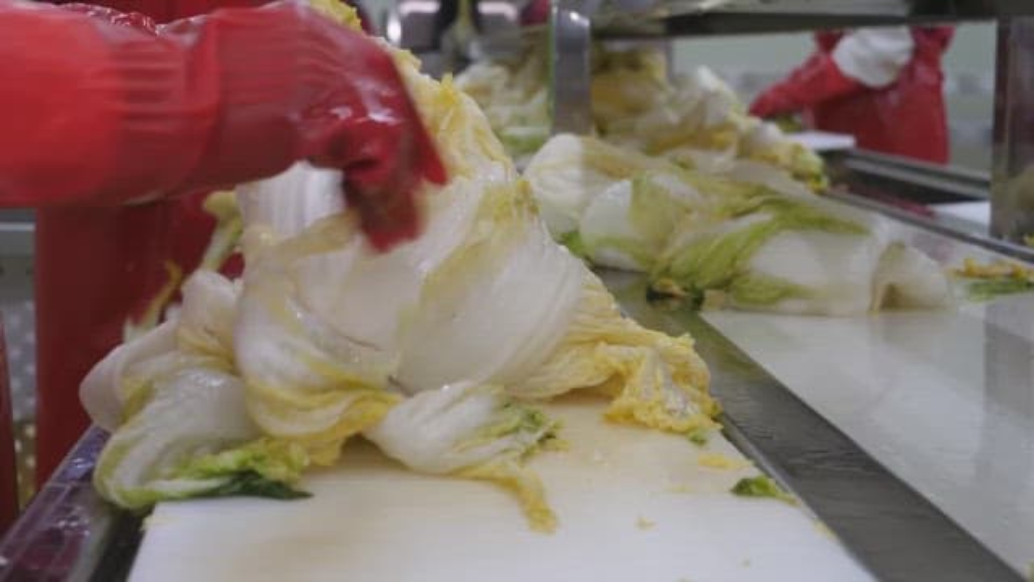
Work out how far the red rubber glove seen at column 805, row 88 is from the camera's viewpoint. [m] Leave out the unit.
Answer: 4.27
